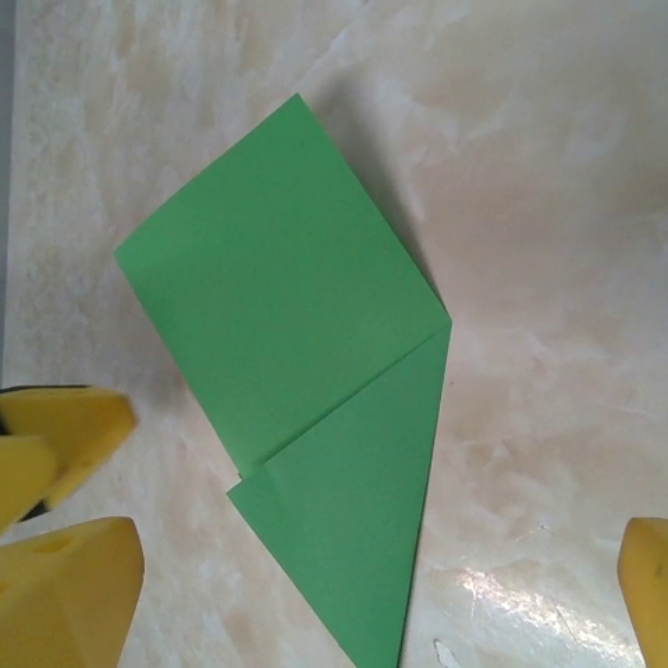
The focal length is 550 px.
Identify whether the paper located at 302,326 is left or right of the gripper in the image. left
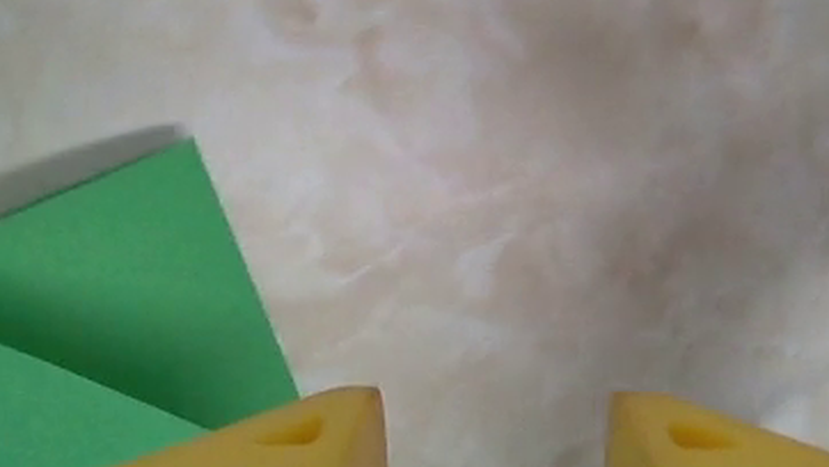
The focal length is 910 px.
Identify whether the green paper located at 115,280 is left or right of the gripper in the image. left
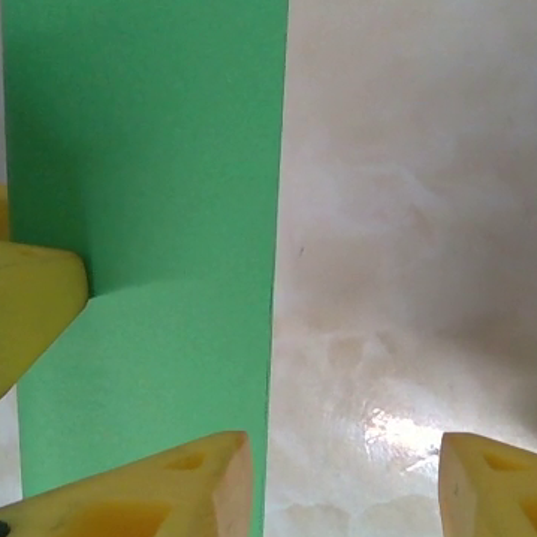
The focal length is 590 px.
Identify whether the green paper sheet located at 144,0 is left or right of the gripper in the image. left
